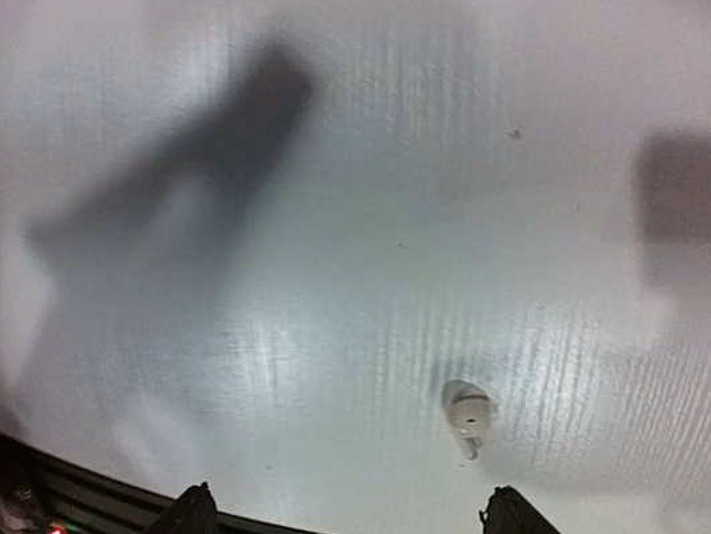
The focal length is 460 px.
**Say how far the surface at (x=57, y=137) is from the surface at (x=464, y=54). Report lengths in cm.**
19.8 centimetres.

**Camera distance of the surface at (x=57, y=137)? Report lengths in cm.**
19.7 centimetres.

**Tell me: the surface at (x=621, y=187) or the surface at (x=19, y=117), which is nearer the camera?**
The surface at (x=621, y=187).

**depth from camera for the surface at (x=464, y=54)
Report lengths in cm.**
14.6 centimetres.

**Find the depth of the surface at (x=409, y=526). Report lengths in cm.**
20.7 centimetres.

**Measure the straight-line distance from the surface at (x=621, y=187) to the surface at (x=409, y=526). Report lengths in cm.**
18.5 centimetres.

